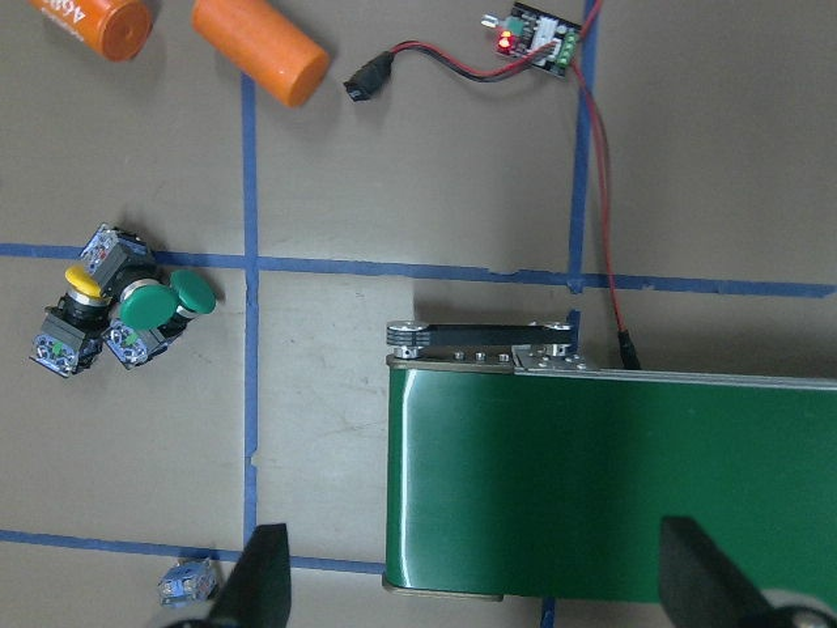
What about the green button @ (x=196, y=295), within 70 cm of the jaw tips?
yes
What about the plain orange cylinder @ (x=251, y=33), within 14 cm of the jaw tips?
no
What about the yellow-capped button @ (x=76, y=275), within 20 cm of the jaw tips?
no
